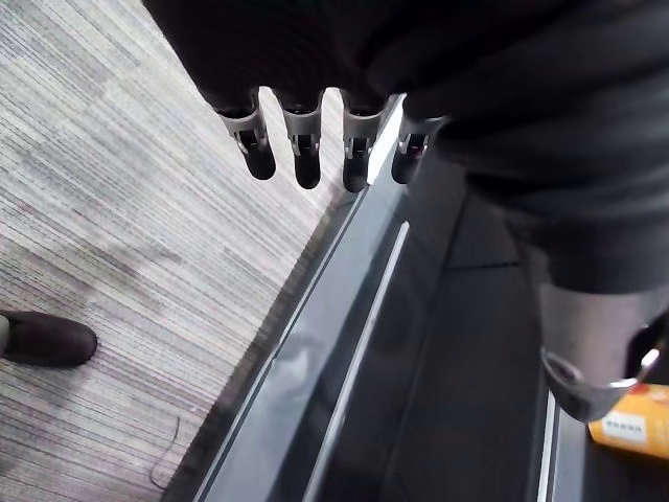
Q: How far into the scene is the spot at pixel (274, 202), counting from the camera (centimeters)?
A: About 71.1 cm.
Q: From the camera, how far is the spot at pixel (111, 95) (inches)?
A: About 21.3 in.
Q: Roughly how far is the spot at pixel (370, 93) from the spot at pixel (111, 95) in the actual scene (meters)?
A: About 0.653 m.
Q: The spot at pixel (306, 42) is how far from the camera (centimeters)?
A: About 6.7 cm.
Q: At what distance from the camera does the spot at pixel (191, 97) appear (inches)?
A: About 24.6 in.
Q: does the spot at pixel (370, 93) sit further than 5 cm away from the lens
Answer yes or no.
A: Yes.
